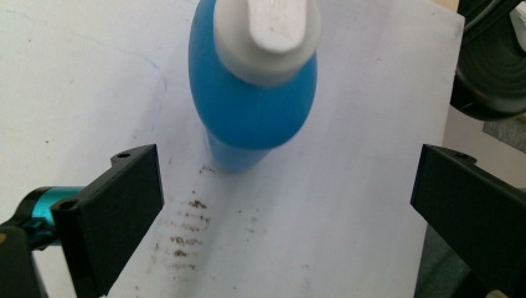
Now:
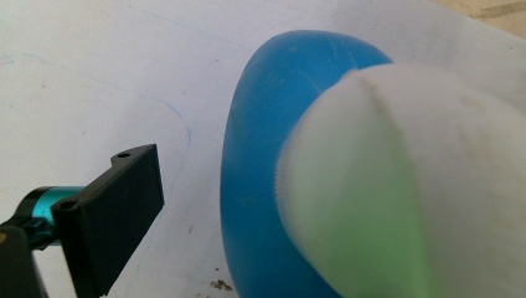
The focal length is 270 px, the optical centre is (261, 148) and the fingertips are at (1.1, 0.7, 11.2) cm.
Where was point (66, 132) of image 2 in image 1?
[55, 81]
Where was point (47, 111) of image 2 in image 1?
[35, 62]
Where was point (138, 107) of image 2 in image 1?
[119, 60]
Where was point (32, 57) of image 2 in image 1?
[16, 14]
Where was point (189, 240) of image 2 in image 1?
[169, 169]
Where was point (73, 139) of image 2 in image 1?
[63, 87]
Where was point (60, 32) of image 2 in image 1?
out of view
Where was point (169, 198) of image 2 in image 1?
[150, 135]
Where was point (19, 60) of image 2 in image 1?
[3, 16]
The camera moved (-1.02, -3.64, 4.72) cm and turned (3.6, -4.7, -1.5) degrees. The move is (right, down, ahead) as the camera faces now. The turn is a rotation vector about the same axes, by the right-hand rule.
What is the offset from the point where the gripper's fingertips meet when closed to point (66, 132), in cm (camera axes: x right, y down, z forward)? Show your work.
Same point in image 1: (55, 81)
Lens distortion: small
Corrected for the turn = (55, 81) rotated by (-3.6, 4.7, 1.5) degrees = (92, 97)
Shift in y = 97 - 132 = -35 px
Pixels from centre = 97 - 148 = -51 px
Depth = (focal length * move down - pixels from centre * move ahead) / shift = (270 * (-3.64) - (-51) * 4.72) / (-35) = (-982.8 - (-240.72)) / (-35) = -742.08 / (-35) = 21.2 cm
Right of the camera ≈ -15.6 cm
Down from the camera ≈ -1.3 cm
From the fingertips = (right, down, depth) - fingertips = (-15.6, -1.3, 21.2) - (1.1, 0.7, 11.2) = (-16.7, -2.0, 10.0) cm
Would closing now pinch that exact spot? no
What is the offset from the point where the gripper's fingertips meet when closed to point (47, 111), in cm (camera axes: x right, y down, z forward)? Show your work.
Same point in image 1: (35, 62)
Lens distortion: small
Corrected for the turn = (35, 62) rotated by (-3.6, 4.7, 1.5) degrees = (76, 80)
Shift in y = 80 - 111 = -31 px
Pixels from centre = 80 - 148 = -68 px
Depth = (focal length * move down - pixels from centre * move ahead) / shift = (270 * (-3.64) - (-68) * 4.72) / (-31) = (-982.8 - (-320.96)) / (-31) = -661.84 / (-31) = 21.3 cm
Right of the camera ≈ -17.1 cm
Down from the camera ≈ -3.0 cm
From the fingertips = (right, down, depth) - fingertips = (-17.1, -3.0, 21.3) - (1.1, 0.7, 11.2) = (-18.2, -3.7, 10.1) cm
Would closing now pinch that exact spot? no
